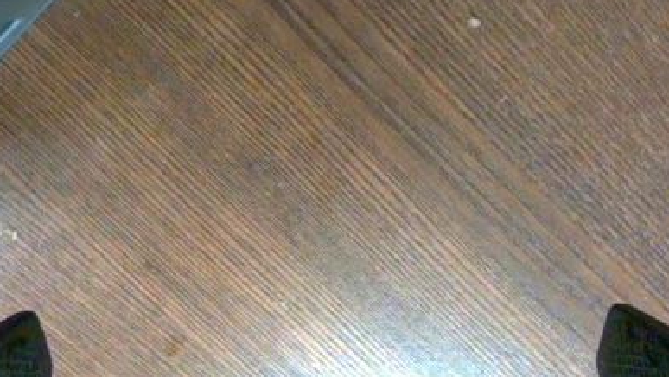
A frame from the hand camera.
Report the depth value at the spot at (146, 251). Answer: 202 mm
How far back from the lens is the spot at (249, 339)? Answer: 211 mm
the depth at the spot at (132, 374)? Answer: 216 mm
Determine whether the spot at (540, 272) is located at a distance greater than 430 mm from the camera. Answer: nope
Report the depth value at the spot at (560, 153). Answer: 191 mm
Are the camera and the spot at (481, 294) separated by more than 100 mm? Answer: yep
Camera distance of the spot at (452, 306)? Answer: 207 mm
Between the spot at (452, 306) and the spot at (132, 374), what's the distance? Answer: 122 mm
